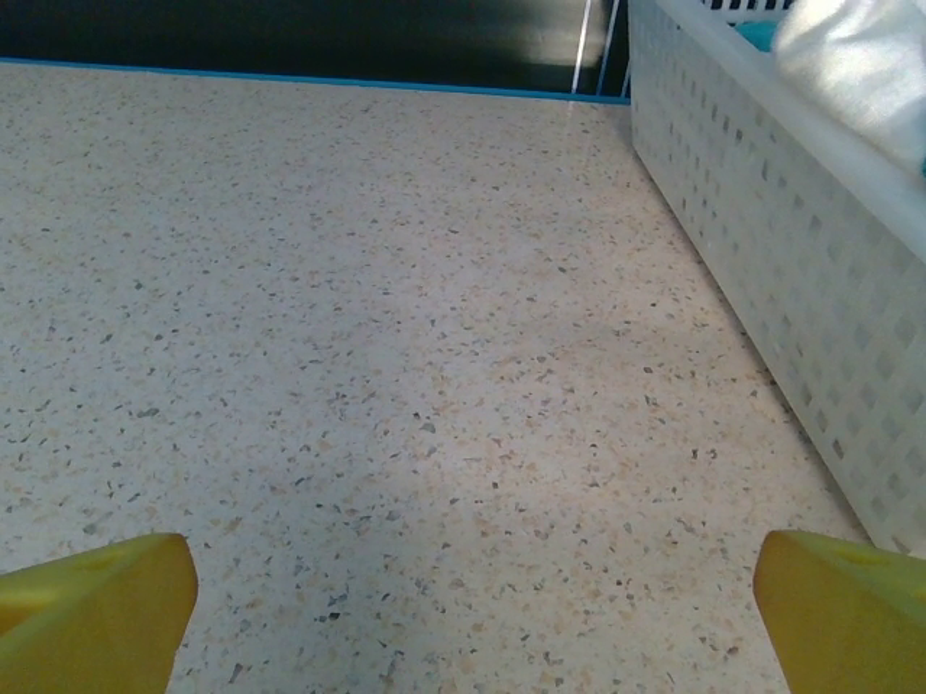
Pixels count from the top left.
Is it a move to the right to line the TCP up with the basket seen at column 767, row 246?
Yes.
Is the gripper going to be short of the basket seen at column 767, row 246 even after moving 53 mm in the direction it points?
Yes.
